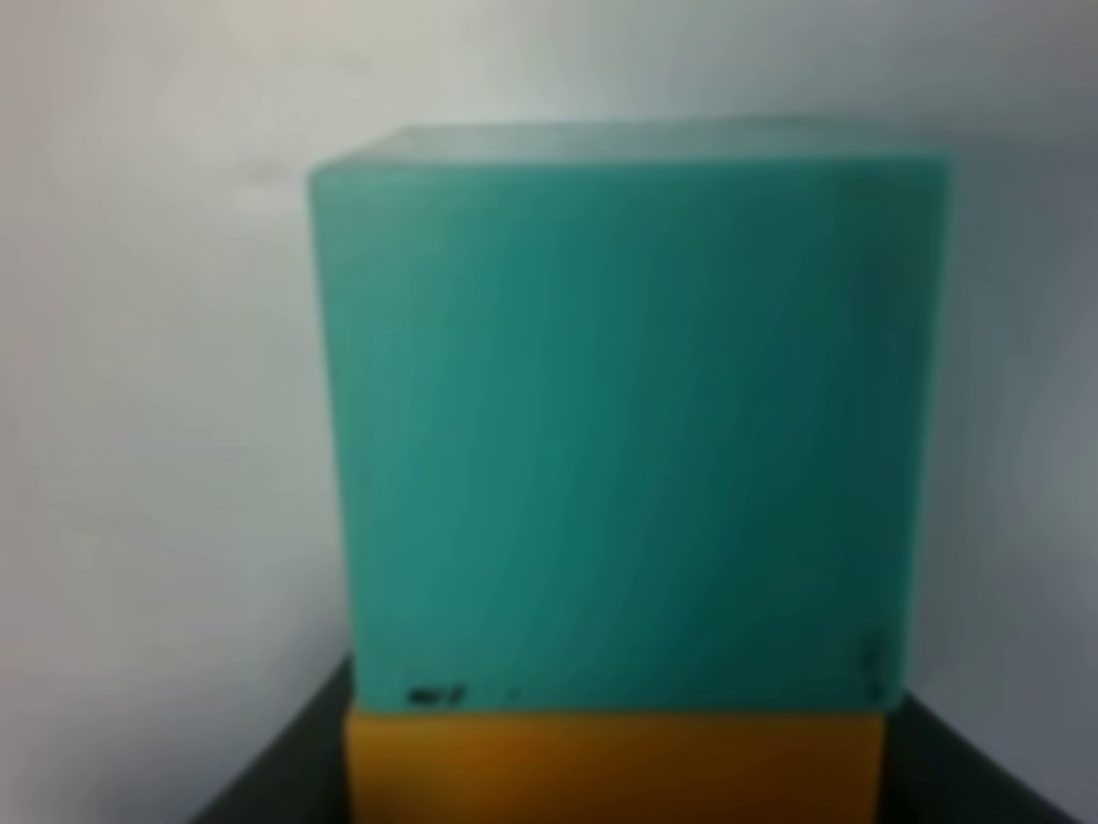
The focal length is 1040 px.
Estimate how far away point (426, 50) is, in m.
0.11
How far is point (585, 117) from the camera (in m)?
0.11
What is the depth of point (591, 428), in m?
0.08
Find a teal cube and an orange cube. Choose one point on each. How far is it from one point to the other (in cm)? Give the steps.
Teal cube: at (627, 421), depth ≈ 8.1 cm
Orange cube: at (616, 756), depth ≈ 9.3 cm
Gap in the image plane ≈ 3.0 cm
Depth gap = 9.3 − 8.1 = 1.2 cm
Straight-line distance = √(gap in the image plane² + depth gap²) = √(3.0² + 1.2²) = 3.2 cm
